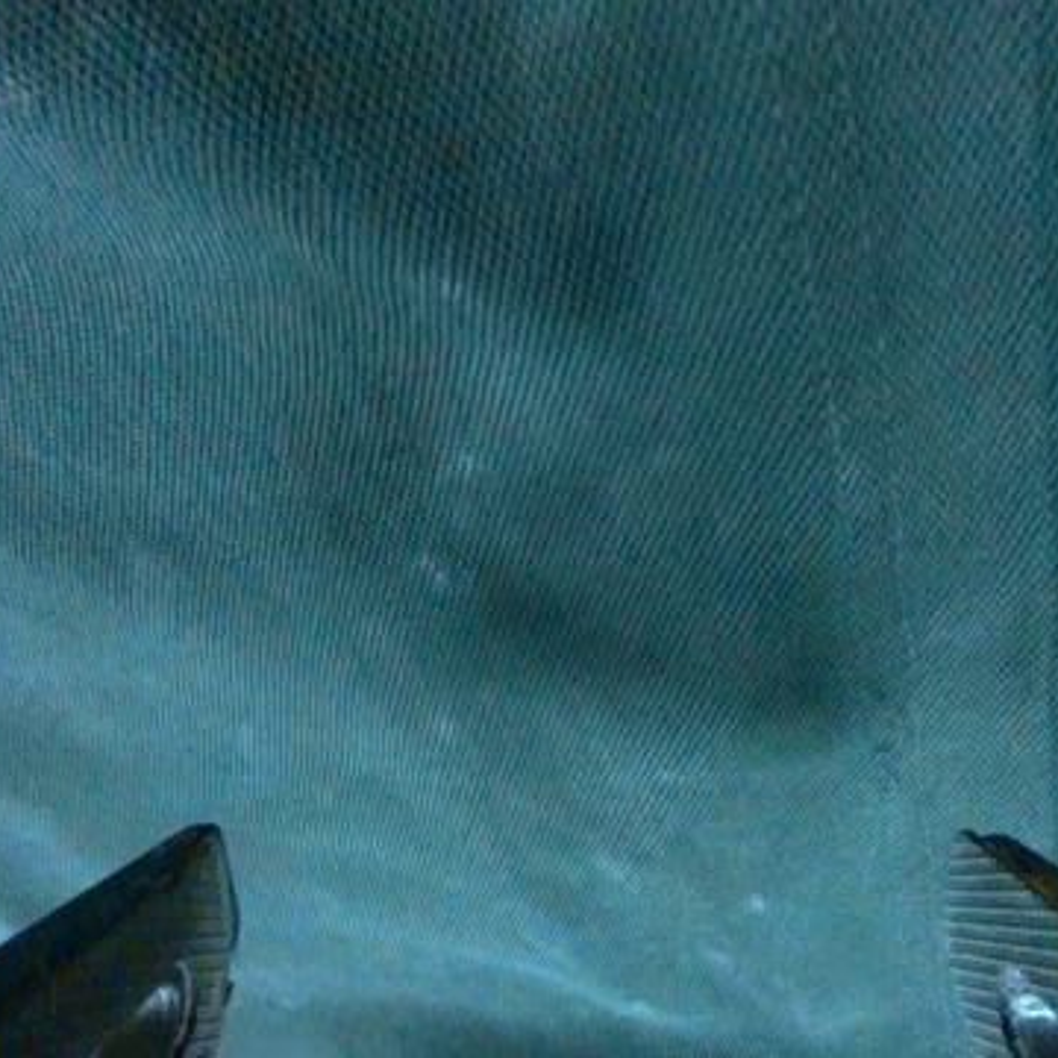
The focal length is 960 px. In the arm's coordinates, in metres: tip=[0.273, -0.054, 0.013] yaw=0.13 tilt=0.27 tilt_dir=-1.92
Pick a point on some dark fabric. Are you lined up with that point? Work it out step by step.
Dark fabric: at (401, 409)
Where the gripper would land: (637, 687)
Gap right in the image: about -0.024 m
Gap up in the image: about 0.037 m
Image right, in the arm's axes = (cos(yaw), sin(yaw)) = (cos(0.13), sin(0.13)) = (0.992, 0.130)
Image up, in the arm's axes = (-sin(yaw), cos(yaw)) = (-0.130, 0.992)
Move = gap right * image right + gap up * image up = -0.024 * (0.992, 0.130) + 0.037 * (-0.130, 0.992) = (-0.029, 0.034) m
Goal = tip + move = (0.273, -0.054) + (-0.029, 0.034) = (0.244, -0.020) m
Distance to move = sqrt((-0.029)^2 + 0.034^2) = 0.045 m
Lined up (within 0.02 m)? 0.045 >= 0.02, so no
